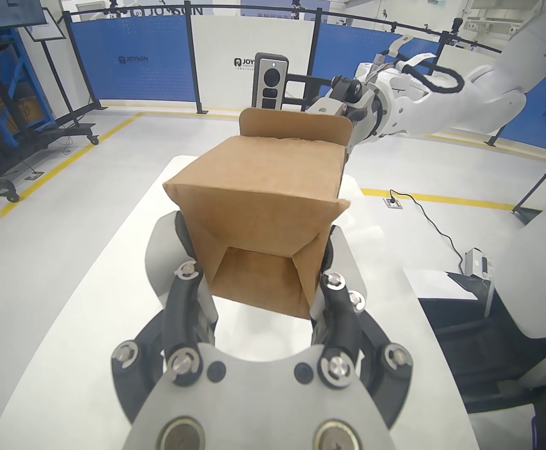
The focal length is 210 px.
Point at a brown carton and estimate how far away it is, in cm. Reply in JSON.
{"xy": [258, 202], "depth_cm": 8.3}
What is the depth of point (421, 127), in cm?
29.4
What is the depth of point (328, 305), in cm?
8.2
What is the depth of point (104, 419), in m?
0.207
